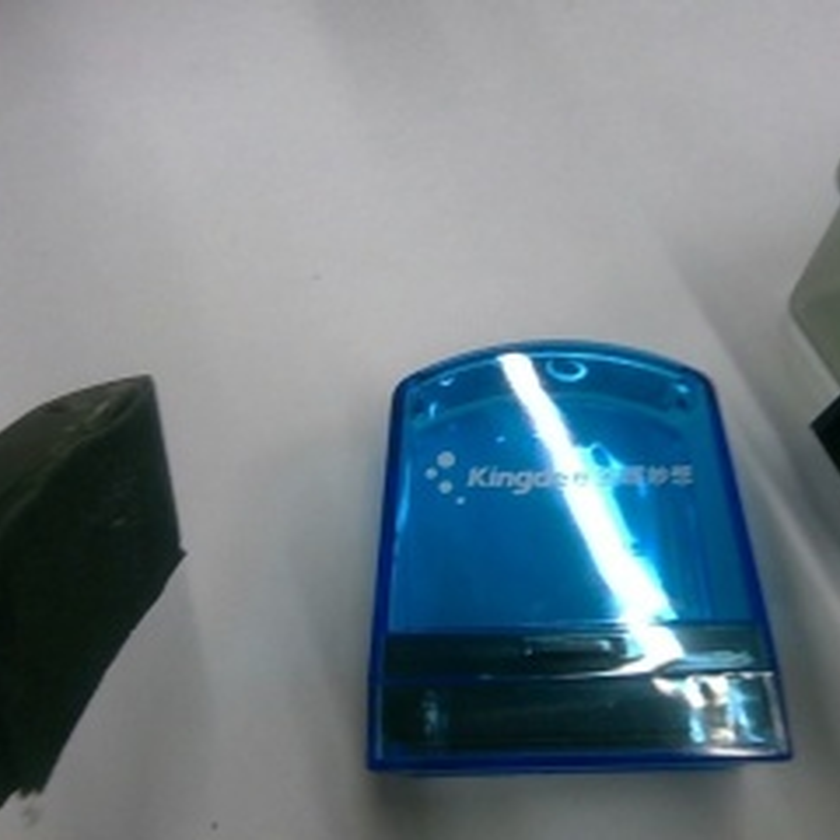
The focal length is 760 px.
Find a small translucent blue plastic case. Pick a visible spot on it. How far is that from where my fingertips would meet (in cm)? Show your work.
Where the fingertips would meet: pixel (545, 464), depth ≈ 11.2 cm
Small translucent blue plastic case: pixel (568, 547), depth ≈ 9.8 cm
Forward = object depth − fingertip depth = 9.8 − 11.2 = -1.4 cm
Right of the fingertips ≈ 0.2 cm
Down from the fingertips ≈ 1.0 cm
Distance = √(forward² + right² + down²) = √((-1.4)² + 0.2² + 1.0²) = 1.7 cm
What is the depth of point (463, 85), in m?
0.165
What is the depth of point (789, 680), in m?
0.109
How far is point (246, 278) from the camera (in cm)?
14.2
